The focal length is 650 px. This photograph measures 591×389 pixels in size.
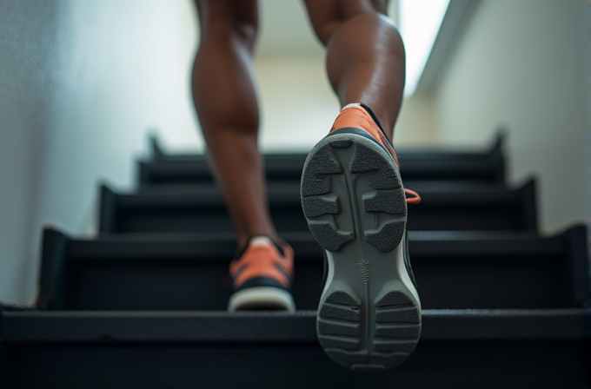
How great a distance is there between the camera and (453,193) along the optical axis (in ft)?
5.00

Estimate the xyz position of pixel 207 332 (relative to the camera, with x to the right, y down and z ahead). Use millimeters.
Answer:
(-122, 191, 893)

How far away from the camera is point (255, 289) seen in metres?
0.99

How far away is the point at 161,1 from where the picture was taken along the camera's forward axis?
256 centimetres

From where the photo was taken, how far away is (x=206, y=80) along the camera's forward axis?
113cm

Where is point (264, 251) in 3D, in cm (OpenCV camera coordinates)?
(-5, 9, 106)

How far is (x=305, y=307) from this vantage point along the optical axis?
46.1 inches

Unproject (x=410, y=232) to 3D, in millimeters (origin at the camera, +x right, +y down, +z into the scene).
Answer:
(250, 82, 1404)

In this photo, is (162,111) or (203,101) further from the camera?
(162,111)

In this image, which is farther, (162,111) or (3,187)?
(162,111)

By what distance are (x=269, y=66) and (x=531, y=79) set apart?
252 centimetres

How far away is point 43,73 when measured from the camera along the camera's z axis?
1.20 m

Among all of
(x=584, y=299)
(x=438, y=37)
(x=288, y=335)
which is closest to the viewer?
(x=288, y=335)

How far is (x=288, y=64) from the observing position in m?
4.18

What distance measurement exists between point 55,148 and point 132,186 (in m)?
0.74

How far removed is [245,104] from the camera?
3.71ft

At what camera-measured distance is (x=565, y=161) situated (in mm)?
1534

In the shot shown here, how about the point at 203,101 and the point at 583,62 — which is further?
the point at 583,62

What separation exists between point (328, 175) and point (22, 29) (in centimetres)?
69

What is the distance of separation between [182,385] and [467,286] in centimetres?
55

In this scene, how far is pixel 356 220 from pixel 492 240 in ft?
1.78

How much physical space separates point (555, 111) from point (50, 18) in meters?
1.20

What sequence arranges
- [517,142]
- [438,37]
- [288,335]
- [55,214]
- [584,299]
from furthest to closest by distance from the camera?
[438,37]
[517,142]
[55,214]
[584,299]
[288,335]
